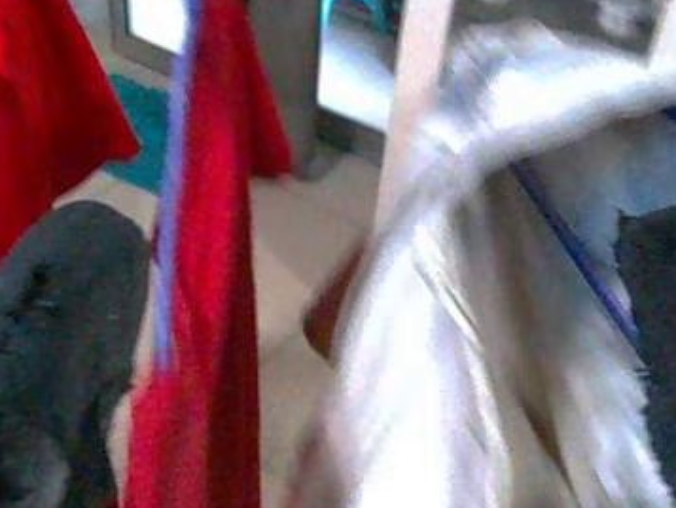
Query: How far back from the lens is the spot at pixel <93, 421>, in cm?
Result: about 7.6 centimetres
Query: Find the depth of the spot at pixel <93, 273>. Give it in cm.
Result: about 8.1 centimetres
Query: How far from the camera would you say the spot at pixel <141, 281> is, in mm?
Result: about 97 millimetres
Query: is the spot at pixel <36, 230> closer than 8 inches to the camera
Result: yes
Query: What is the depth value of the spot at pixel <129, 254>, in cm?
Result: about 9.2 centimetres
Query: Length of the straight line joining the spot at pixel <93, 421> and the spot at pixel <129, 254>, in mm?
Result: about 23 millimetres
